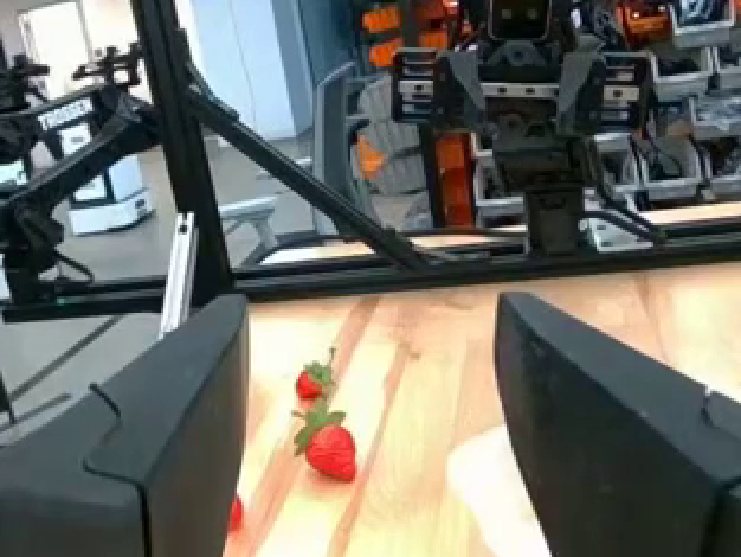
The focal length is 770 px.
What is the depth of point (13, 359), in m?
3.288
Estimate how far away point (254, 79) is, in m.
5.314
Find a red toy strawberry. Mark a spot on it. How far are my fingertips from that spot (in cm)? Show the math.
Where the fingertips would meet: pixel (370, 325), depth ≈ 10.9 cm
Red toy strawberry: pixel (327, 446), depth ≈ 46.8 cm
Ahead = object depth − fingertip depth = 46.8 − 10.9 = 35.9 cm
Right of the fingertips ≈ 0.9 cm
Down from the fingertips ≈ 13.5 cm
Straight-line distance = √(ahead² + right² + down²) = √(35.9² + 0.9² + 13.5²) = 38.4 cm
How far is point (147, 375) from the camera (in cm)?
7.8
